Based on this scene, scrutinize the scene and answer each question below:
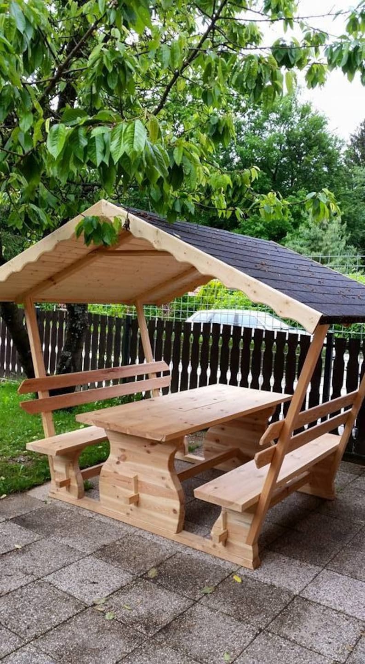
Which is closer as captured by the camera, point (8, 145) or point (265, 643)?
point (265, 643)

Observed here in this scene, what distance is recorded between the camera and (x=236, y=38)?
4695 millimetres

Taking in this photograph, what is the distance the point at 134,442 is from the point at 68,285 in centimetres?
174

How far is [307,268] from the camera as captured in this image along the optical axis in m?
4.55

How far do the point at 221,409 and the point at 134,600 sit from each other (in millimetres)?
1976

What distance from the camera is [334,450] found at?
4.37m

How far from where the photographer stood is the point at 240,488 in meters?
3.41

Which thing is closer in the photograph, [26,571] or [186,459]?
[26,571]

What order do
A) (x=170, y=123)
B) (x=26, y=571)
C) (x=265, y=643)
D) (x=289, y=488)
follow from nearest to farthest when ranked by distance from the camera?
(x=265, y=643), (x=26, y=571), (x=289, y=488), (x=170, y=123)

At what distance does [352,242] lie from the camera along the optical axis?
1380 inches

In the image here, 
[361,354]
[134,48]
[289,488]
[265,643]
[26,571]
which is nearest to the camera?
[265,643]

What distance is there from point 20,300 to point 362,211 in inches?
1366

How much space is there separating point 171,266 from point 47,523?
8.78 ft

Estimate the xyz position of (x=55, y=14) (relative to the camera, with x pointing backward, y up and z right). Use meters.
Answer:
(-5.41, 3.46, -1.38)

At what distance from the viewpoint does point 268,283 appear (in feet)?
10.2

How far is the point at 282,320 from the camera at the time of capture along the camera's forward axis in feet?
34.5

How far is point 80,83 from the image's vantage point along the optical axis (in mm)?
4570

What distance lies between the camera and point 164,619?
106 inches

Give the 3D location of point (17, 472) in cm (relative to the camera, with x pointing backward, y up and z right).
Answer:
(-487, -138, -162)

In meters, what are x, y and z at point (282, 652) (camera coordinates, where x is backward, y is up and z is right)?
(-2.47, -1.60, 0.50)

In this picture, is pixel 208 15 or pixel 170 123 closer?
pixel 208 15

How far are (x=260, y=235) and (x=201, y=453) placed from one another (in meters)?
29.8

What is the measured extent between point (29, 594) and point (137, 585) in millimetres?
631
